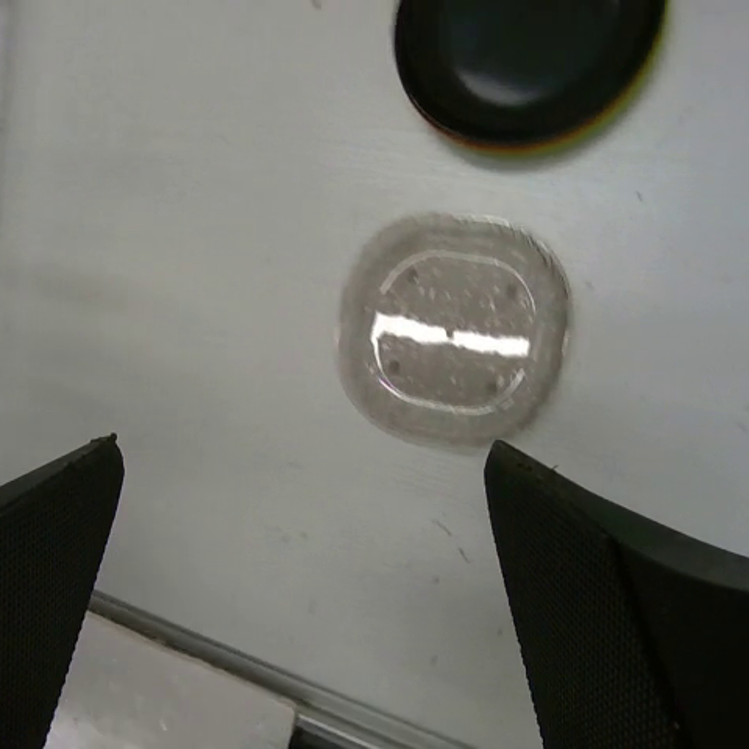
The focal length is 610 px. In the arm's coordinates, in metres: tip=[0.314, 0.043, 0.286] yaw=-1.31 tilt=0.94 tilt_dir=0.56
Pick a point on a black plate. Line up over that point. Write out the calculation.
Black plate: at (509, 74)
Going straight down, the gripper lands at: (476, 406)
Offset right in the picture ≈ 0.024 m
Offset up in the picture ≈ 0.201 m
Picture right, in the arm's axes = (cos(yaw), sin(yaw)) = (cos(-1.31), sin(-1.31)) = (0.258, -0.966)
Picture up, in the arm's axes = (-sin(yaw), cos(yaw)) = (0.966, 0.258)
Move = offset right × picture right + offset up × picture up = 0.024 × (0.258, -0.966) + 0.201 × (0.966, 0.258) = (0.200, 0.029) m
Goal = tip + move = (0.314, 0.043) + (0.200, 0.029) = (0.514, 0.072) m
Length of the move = √(0.200² + 0.029²) = 0.202 m
Already lined up (within 0.02 m)? 0.202 ≥ 0.02, so no
